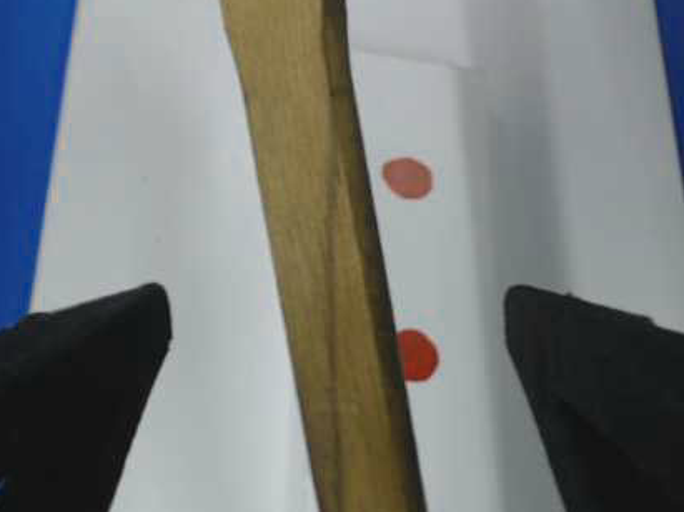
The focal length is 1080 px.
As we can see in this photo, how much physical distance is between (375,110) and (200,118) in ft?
0.20

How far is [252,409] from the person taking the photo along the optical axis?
33.8cm

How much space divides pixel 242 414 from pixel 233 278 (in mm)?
47

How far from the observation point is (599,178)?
0.41 meters

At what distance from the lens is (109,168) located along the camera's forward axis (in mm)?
367

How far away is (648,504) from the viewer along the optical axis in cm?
12.6

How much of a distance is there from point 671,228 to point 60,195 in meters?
0.22

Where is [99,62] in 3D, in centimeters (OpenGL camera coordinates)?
(-8.7, 6.9, -38.6)

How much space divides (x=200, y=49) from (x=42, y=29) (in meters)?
0.06

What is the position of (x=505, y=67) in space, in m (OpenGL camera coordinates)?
(0.064, 0.074, -0.424)

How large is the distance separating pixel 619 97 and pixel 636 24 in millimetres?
41

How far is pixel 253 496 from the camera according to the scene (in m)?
0.33

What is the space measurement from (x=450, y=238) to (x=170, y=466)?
0.12 meters

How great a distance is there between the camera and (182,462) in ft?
1.07

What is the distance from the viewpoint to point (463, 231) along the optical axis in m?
0.37

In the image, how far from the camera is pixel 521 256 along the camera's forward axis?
0.39m

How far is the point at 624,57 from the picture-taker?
438 millimetres

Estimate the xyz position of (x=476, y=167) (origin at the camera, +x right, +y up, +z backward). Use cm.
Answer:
(4.8, 3.2, -38.5)

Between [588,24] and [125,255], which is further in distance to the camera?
[588,24]
